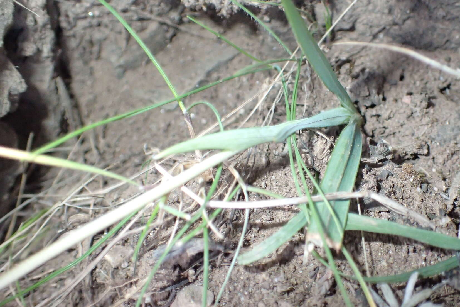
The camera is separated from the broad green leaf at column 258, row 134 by 10 centimetres.
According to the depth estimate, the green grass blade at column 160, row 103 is 11 centimetres from the camera.
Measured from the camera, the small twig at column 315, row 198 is 11 centimetres away.
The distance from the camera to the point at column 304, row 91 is 15 centimetres.
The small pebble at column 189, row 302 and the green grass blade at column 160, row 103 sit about 6 centimetres from each other.
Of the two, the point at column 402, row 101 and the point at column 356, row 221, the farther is the point at column 402, row 101.
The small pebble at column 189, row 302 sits 12 centimetres from the camera.
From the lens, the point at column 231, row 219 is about 12 centimetres away.
